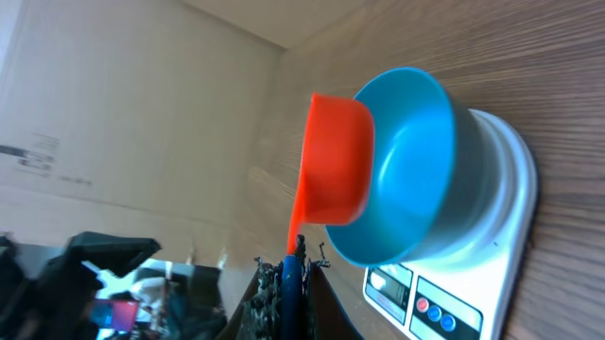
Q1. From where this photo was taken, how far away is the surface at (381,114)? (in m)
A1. Depth: 0.314 meters.

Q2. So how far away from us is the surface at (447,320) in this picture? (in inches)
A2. Looks like 10.0 inches.

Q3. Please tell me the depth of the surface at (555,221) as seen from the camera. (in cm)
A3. Roughly 22.0 centimeters.

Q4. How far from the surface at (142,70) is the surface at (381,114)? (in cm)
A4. The distance is about 80.4 centimeters.

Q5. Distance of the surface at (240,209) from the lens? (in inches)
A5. 38.2 inches, roughly.

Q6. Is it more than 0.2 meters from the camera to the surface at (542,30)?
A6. Yes.

